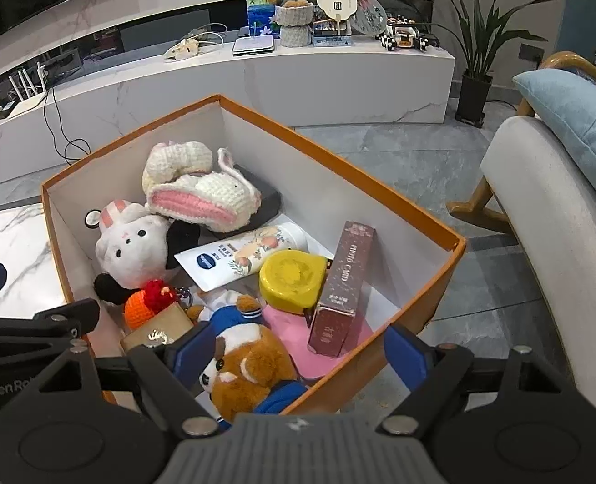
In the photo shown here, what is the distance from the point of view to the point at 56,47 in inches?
41.45

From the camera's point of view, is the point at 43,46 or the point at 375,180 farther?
the point at 43,46

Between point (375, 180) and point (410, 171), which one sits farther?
point (410, 171)

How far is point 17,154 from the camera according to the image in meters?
1.137

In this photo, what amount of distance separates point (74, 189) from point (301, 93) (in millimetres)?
1029

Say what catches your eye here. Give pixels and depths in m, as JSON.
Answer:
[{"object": "maroon carton", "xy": [344, 290], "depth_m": 0.213}, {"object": "brown plush", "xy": [248, 370], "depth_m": 0.180}, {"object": "yellow case", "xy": [291, 279], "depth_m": 0.263}]

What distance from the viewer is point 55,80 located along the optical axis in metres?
1.123

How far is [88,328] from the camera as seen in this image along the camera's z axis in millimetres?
152

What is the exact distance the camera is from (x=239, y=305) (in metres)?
0.227

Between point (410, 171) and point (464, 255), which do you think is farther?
point (410, 171)

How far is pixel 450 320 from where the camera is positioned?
2.329 ft

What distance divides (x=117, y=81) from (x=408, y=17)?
1.199m

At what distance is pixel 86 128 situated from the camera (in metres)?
1.138

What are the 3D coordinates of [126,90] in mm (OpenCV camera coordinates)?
(-634, -563, 1060)

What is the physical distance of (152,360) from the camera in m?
0.082

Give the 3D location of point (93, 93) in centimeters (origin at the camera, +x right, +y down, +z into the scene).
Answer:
(-77.8, -56.4, 103.6)

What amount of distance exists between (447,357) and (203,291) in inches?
8.29

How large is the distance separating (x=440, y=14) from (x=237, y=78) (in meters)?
0.925
